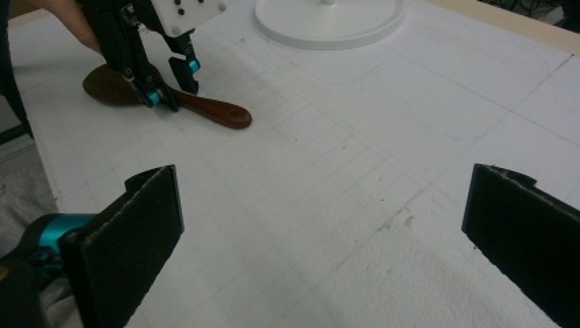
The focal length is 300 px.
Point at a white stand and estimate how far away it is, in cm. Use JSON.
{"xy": [308, 23], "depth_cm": 38.2}
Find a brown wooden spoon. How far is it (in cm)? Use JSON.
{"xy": [106, 85], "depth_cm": 33.2}
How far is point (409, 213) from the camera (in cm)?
22.3
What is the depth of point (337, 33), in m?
0.363
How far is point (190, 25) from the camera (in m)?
0.246
